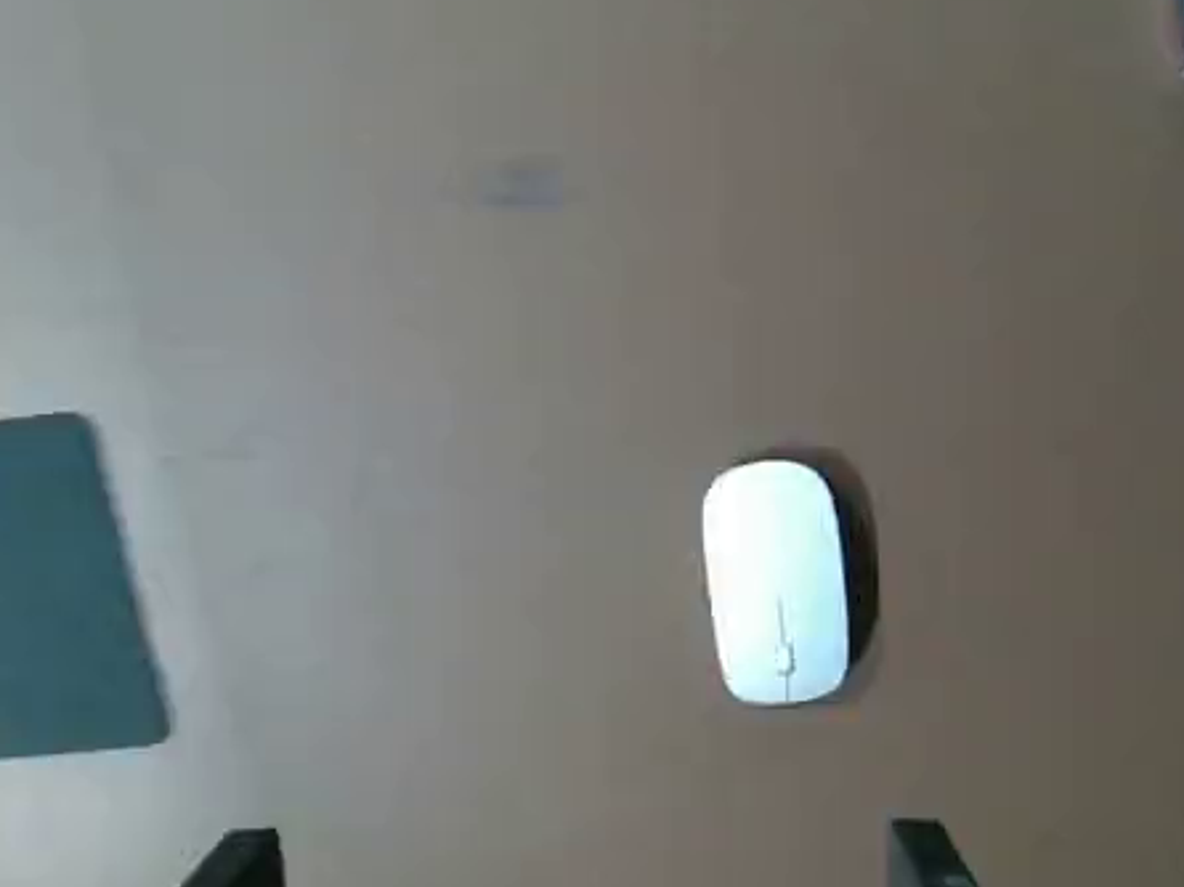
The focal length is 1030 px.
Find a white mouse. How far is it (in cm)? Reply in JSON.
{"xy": [768, 513], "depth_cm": 44.8}
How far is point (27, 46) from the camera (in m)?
0.42
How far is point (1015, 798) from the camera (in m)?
0.48
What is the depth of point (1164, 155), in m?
0.41
